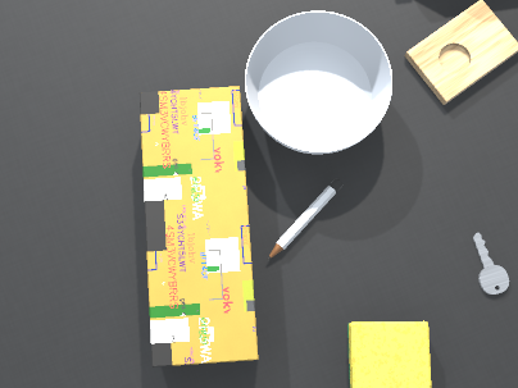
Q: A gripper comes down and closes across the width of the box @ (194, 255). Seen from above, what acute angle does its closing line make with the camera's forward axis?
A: 86 degrees
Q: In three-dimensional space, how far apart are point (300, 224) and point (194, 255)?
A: 96 mm
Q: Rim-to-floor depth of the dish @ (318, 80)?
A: 36 mm
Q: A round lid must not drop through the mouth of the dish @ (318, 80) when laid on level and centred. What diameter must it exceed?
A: 115 mm
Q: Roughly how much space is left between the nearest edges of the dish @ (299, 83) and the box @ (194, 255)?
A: 4 mm
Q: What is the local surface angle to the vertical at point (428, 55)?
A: 90 degrees
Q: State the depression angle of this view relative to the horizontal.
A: 79 degrees
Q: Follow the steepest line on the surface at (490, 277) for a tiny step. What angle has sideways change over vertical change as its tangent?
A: 90 degrees
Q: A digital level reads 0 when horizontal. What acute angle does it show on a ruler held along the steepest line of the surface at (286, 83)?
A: 0 degrees
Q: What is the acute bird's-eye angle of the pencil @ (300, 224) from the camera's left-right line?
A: 48 degrees
